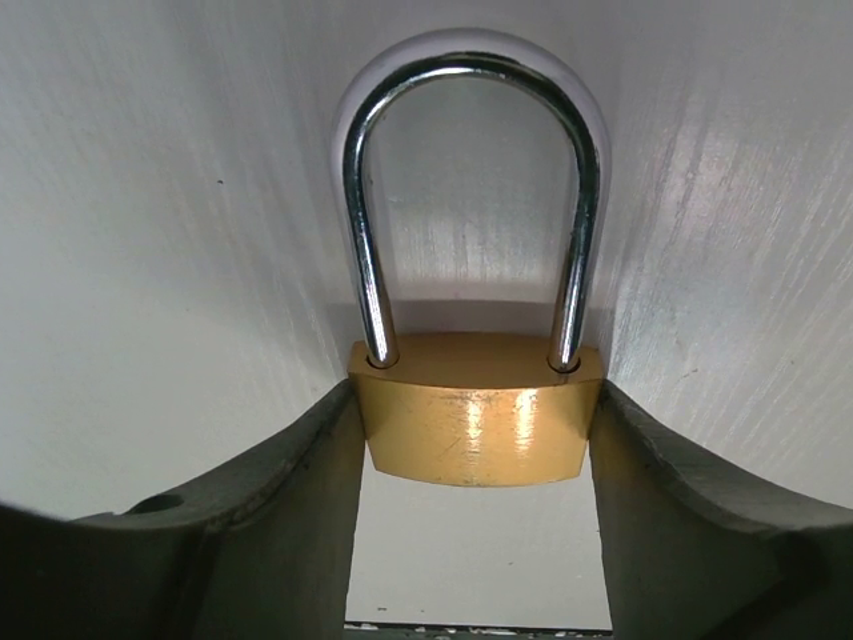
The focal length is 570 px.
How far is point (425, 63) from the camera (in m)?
0.084
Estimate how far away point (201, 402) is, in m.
0.160
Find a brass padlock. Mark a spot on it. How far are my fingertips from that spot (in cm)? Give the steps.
Where the fingertips would meet: at (479, 390), depth ~ 14.9 cm
Brass padlock: at (476, 400), depth ~ 12.8 cm
Ahead = object depth - fingertip depth = 12.8 - 14.9 = -2.1 cm
Right of the fingertips ~ 0.0 cm
Down from the fingertips ~ 0.0 cm
Total distance = sqrt(ahead**2 + right**2 + down**2) = sqrt((-2.1)**2 + 0.0**2 + 0.0**2) = 2.1 cm
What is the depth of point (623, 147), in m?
0.096
